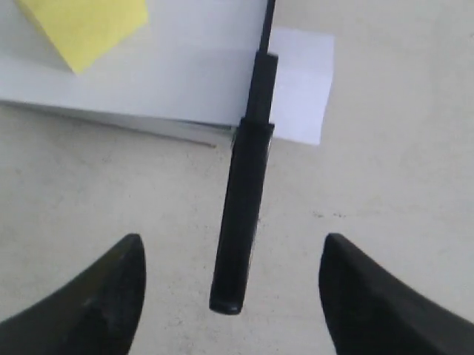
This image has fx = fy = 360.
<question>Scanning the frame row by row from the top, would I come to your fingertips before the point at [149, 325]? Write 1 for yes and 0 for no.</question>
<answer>1</answer>
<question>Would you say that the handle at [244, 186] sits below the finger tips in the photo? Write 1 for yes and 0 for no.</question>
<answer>0</answer>
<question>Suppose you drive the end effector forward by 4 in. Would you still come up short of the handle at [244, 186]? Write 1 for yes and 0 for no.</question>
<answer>0</answer>
